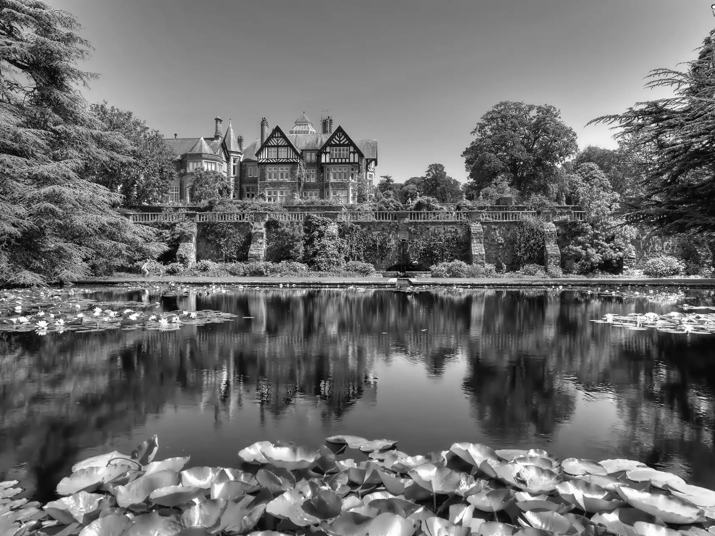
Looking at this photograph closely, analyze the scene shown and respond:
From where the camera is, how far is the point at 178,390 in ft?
12.8

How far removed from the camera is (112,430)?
299 cm

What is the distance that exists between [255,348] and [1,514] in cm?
373

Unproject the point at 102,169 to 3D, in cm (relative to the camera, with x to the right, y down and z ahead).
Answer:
(-1444, -557, 2579)

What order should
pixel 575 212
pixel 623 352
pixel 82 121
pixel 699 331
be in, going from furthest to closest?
pixel 575 212 → pixel 82 121 → pixel 699 331 → pixel 623 352

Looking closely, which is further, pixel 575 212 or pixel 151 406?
pixel 575 212

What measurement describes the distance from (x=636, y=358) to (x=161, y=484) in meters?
5.10

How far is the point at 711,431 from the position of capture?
2.93m

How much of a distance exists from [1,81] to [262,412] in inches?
556

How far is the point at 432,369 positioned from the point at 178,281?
14134 millimetres

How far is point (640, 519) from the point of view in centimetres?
170

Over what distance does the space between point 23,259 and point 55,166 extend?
2.70 meters

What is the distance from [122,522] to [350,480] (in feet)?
3.04

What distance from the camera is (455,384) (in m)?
4.10

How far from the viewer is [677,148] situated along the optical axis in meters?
13.1

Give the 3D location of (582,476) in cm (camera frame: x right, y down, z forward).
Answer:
(108, 100, 214)

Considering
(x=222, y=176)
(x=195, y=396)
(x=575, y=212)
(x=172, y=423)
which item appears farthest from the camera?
(x=222, y=176)

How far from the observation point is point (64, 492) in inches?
79.1

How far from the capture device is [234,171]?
65.3 meters

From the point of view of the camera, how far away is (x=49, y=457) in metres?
2.57

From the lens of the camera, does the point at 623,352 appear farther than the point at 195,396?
Yes

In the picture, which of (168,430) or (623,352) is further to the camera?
(623,352)

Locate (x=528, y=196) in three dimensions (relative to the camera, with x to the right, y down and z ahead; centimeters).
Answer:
(1553, -653, 4050)
